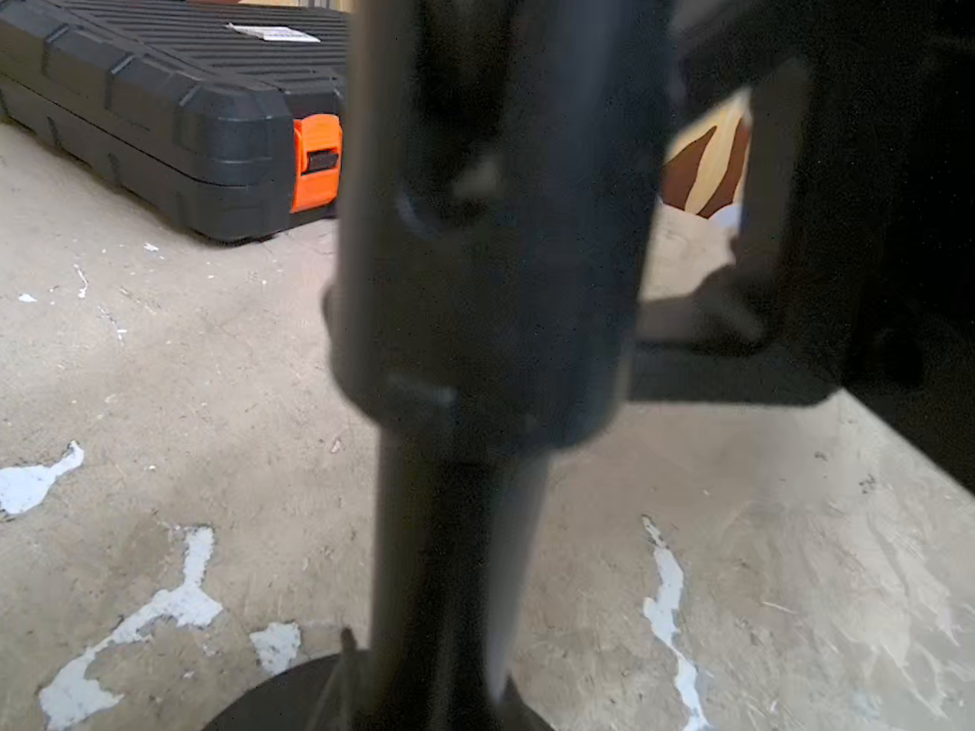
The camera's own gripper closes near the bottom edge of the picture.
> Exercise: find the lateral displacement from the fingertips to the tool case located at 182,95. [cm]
left: 12.4
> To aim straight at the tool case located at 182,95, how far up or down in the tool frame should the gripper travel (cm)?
up: 5.9
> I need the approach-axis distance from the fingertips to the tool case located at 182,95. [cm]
26.9
